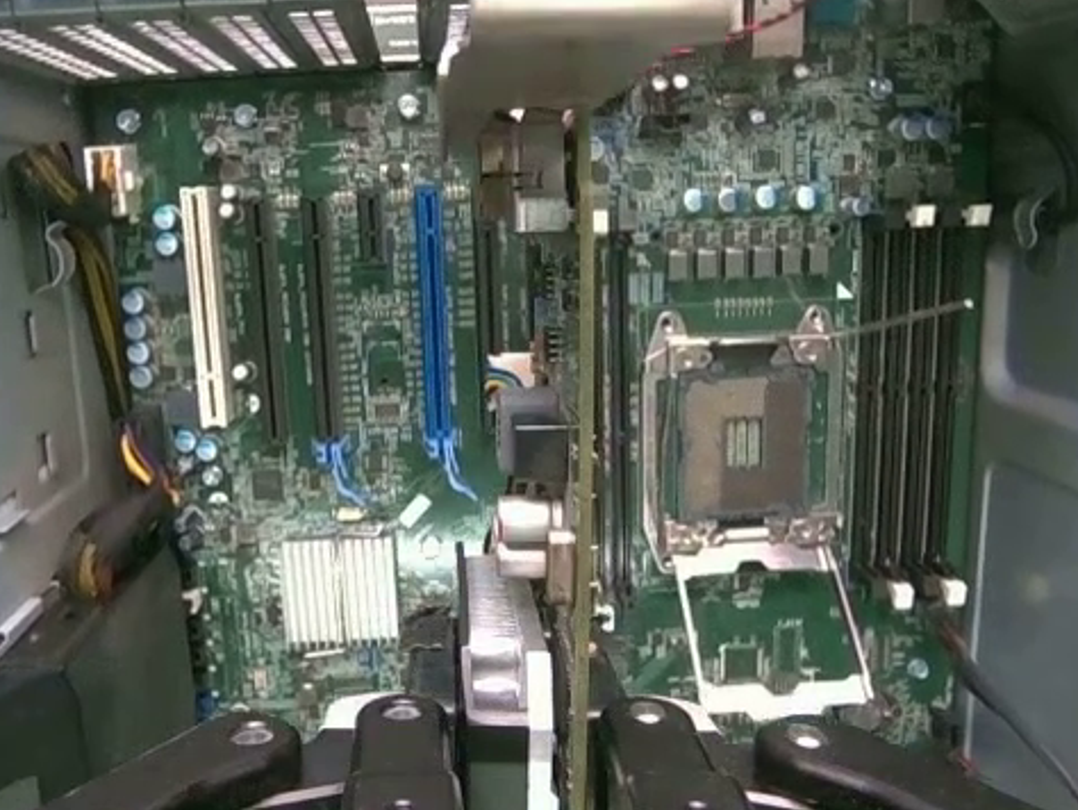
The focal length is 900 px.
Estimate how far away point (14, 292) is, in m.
0.267
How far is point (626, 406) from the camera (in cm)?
34.0
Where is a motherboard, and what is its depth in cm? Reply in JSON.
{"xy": [353, 294], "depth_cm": 33.2}
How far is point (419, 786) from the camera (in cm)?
8.9
